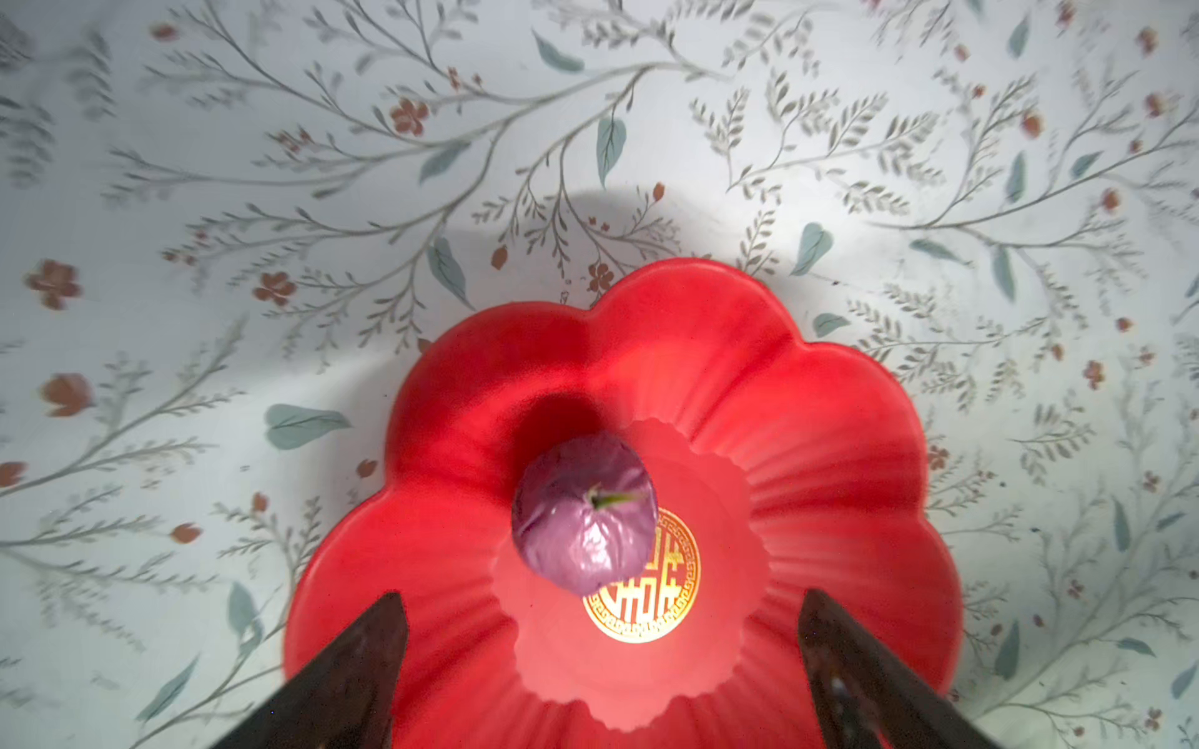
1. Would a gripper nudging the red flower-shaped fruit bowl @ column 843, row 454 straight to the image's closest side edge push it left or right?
Right.
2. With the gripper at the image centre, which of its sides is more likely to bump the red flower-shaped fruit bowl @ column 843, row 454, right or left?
Right.
